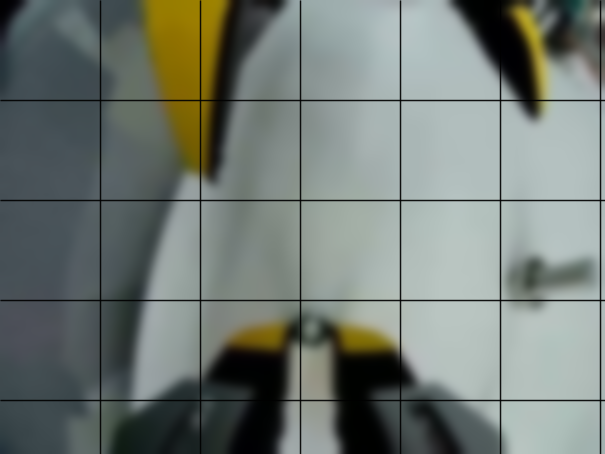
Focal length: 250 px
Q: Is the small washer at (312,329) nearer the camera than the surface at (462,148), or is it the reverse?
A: small washer at (312,329)
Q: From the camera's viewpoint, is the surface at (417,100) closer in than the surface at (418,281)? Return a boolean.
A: False
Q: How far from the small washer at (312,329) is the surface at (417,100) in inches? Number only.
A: 6.9
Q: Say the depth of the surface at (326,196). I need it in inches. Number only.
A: 5.6
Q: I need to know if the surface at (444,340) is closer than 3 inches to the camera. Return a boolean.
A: False
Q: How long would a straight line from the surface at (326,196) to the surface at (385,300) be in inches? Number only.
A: 2.6
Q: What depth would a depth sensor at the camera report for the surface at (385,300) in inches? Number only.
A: 5.0
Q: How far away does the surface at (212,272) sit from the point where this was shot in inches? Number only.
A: 5.2
